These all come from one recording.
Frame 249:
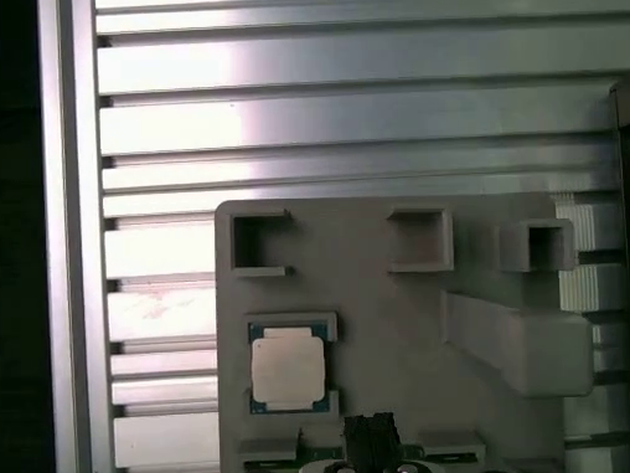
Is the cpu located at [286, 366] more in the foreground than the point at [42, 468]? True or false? True
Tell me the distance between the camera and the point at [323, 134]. 322 millimeters
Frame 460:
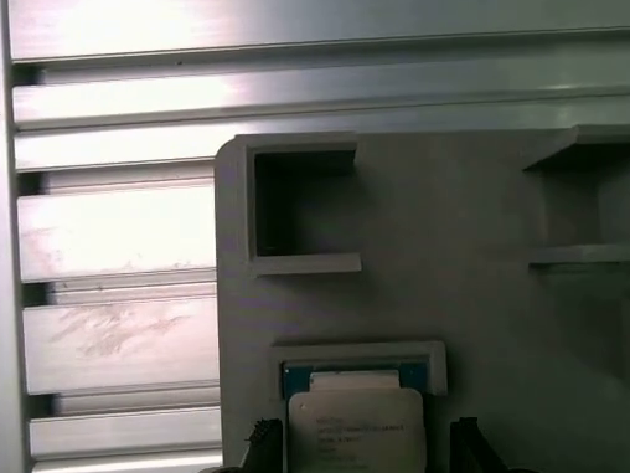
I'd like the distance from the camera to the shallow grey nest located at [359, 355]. 158 millimeters
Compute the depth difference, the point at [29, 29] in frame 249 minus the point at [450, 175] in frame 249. 838 millimeters
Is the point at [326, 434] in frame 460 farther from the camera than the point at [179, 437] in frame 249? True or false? False
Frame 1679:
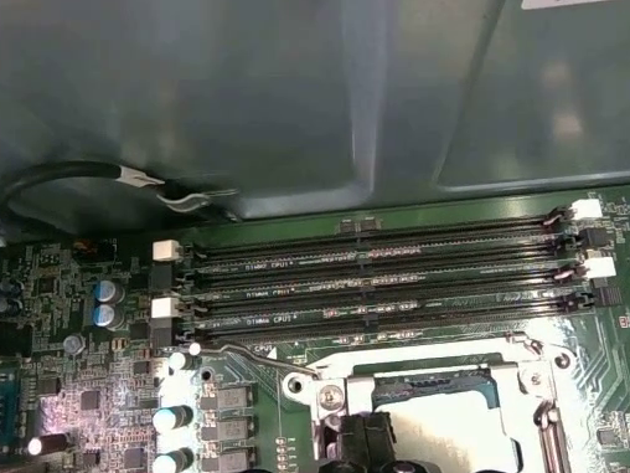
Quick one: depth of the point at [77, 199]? 165 millimeters
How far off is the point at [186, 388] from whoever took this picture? 182 millimeters
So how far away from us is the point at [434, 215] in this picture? 189 millimeters
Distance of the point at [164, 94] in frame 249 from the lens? 327 millimeters
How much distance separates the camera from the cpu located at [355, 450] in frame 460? 153 millimeters
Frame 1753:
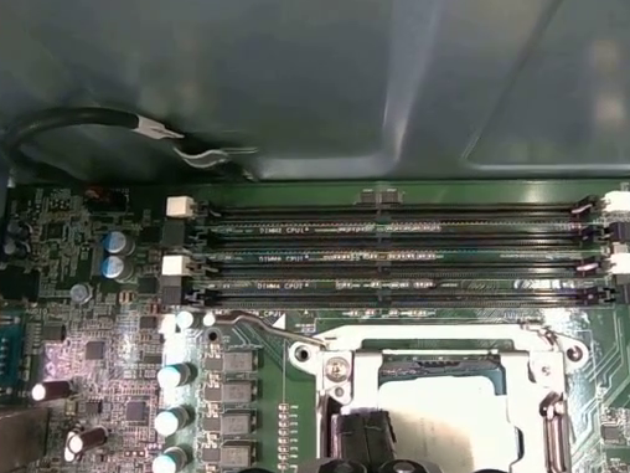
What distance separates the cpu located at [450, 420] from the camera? 160 millimeters
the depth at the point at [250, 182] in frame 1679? 174 millimeters
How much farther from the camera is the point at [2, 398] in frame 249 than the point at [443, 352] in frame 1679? 976 millimeters
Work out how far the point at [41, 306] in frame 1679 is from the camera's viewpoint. 196 millimeters
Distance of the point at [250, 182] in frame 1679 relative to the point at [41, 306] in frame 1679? 99 millimeters
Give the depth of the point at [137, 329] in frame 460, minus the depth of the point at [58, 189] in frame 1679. 23 millimeters
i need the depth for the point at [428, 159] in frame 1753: 171 millimeters
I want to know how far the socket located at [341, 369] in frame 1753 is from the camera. 170 millimeters
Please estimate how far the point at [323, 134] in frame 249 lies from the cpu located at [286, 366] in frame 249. 149 millimeters
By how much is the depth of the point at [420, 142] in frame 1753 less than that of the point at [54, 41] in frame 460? 27 millimeters
